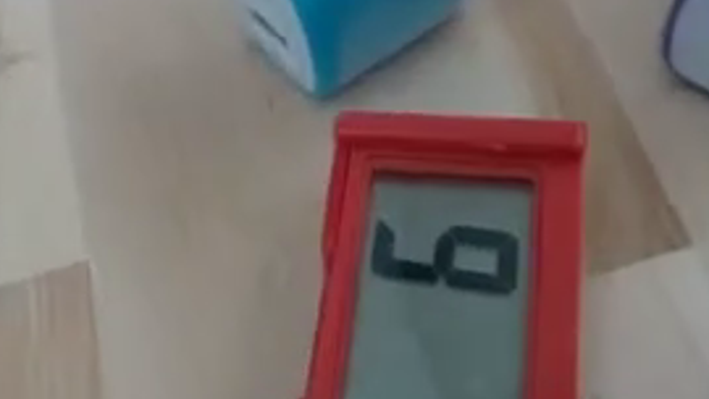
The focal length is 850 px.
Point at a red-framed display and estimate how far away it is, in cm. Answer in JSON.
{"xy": [437, 360], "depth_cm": 9.9}
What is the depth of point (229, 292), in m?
0.114
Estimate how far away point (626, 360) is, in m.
0.104
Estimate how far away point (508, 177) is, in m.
0.105
